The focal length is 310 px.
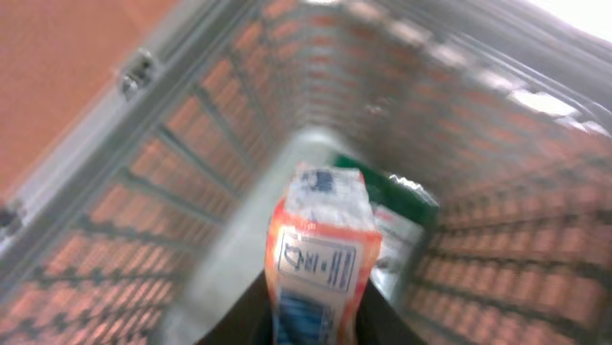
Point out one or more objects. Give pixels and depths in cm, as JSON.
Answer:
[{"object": "orange packet", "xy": [320, 243], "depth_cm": 6.5}, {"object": "grey basket", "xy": [182, 144], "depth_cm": 21.3}]

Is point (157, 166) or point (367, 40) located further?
point (367, 40)

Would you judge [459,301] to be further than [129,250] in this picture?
Yes

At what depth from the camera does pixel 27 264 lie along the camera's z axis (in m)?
0.160

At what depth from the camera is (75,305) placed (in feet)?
0.692

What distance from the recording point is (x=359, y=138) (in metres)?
0.368

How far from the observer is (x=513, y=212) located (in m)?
0.270

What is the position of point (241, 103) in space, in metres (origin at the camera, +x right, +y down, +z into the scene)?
(-0.054, -0.055, 0.249)

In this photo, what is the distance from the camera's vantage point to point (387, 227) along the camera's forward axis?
0.376 metres

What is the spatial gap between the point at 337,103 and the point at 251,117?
99 mm

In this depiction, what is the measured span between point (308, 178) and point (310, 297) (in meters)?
0.029

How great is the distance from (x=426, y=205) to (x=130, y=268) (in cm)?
32.2

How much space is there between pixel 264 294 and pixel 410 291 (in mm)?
330

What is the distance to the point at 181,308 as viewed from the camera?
1.170ft

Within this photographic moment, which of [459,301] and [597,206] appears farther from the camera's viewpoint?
[459,301]

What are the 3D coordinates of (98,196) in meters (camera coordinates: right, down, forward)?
(-0.118, 0.013, 0.173)

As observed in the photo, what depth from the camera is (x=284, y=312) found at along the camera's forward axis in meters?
0.070

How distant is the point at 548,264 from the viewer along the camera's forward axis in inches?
8.31
